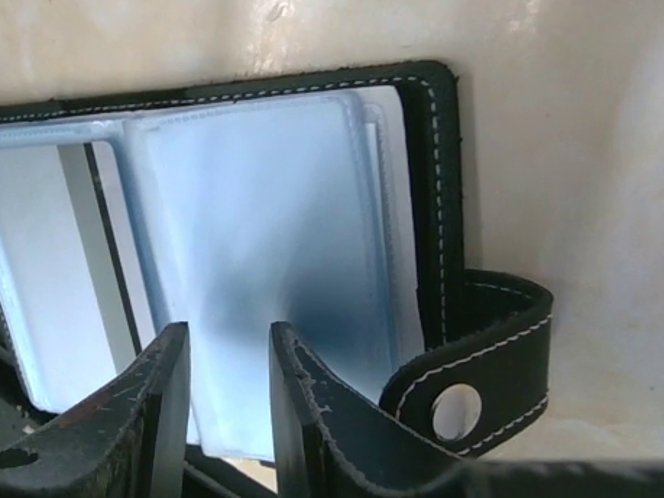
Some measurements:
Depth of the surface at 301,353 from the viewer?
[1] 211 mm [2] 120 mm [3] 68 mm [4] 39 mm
2
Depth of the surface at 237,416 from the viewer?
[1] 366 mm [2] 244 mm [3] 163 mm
3
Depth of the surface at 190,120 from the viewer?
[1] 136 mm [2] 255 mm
1
